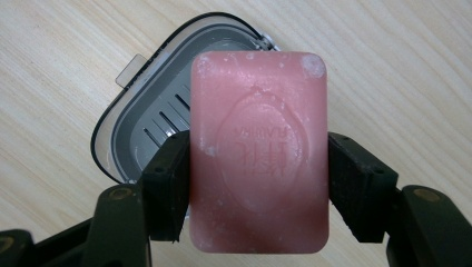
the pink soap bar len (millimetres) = 71
